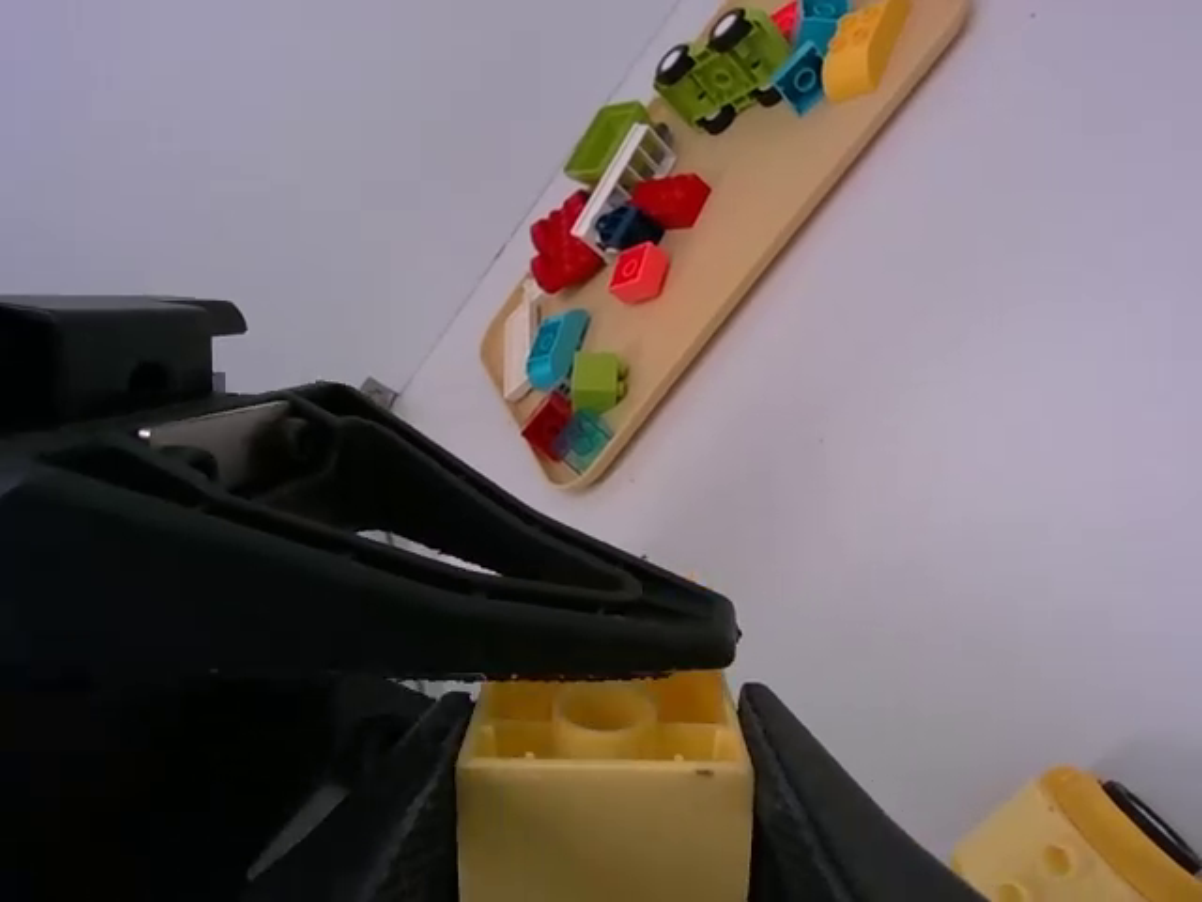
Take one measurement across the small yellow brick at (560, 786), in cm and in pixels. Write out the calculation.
True size ~ 3.0 cm
Opposite edges: (457, 786), (752, 786)
Size in pixels = 752 - 457 = 295 px
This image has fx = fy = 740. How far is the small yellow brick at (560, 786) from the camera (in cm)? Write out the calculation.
Depth = focal length * true size / size in pixels = 740 * 3.0 / 295 = 7.5 cm
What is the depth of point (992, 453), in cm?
28.6
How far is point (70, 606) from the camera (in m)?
0.07
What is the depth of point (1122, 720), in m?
0.22
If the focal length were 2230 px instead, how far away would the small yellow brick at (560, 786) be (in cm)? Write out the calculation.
Depth = focal length * true size / size in pixels = 2230 * 3.0 / 295 = 22.7 cm
